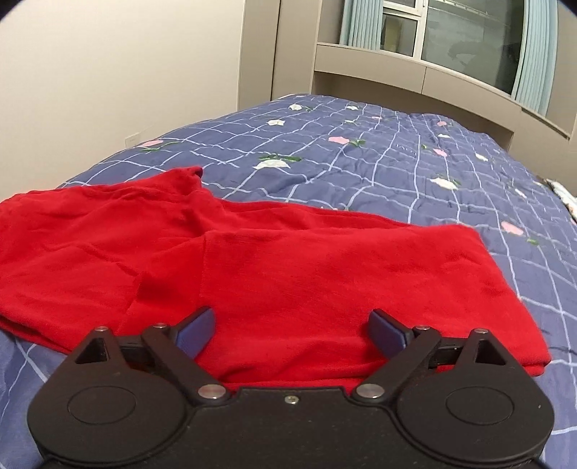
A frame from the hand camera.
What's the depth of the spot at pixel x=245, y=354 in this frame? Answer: 12.5 centimeters
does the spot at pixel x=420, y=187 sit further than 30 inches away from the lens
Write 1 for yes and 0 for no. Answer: 0
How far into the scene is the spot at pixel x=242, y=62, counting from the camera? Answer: 154.5 centimeters
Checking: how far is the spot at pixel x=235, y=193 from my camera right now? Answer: 28.5 centimeters
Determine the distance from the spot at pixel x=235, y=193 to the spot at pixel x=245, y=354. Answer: 19.9 centimeters
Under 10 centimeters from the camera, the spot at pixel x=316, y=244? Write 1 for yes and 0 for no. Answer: 0
